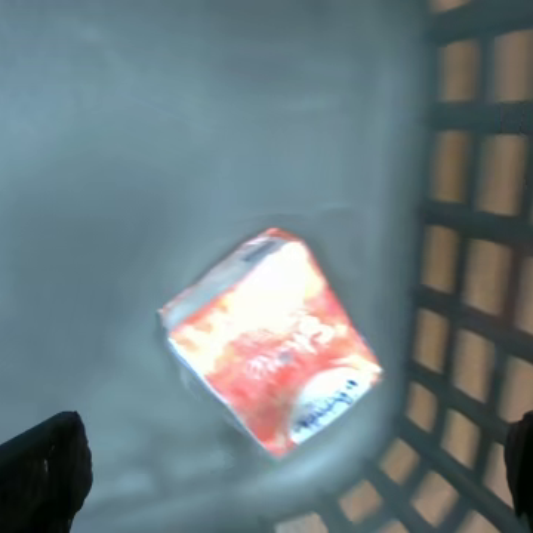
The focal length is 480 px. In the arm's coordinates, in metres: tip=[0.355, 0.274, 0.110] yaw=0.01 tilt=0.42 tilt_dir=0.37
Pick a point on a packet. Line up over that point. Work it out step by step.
Packet: pixel (264, 338)
Where the gripper would land: (224, 312)
Gap right in the image ≈ 0.013 m
Gap up in the image ≈ -0.011 m
Image right, in the arm's axes = (cos(yaw), sin(yaw)) = (cos(0.01), sin(0.01)) = (1.000, 0.010)
Image up, in the arm's axes = (-sin(yaw), cos(yaw)) = (-0.010, 1.000)
Move = gap right * image right + gap up * image up = 0.013 * (1.000, 0.010) + (-0.011) * (-0.010, 1.000) = (0.013, -0.011) m
New position = tip + move = (0.355, 0.274) + (0.013, -0.011) = (0.368, 0.263) m
Distance to move = sqrt(0.013^2 + (-0.011)^2) = 0.017 m
Lined up before moving (within 0.02 m)? 0.017 < 0.02, so yes
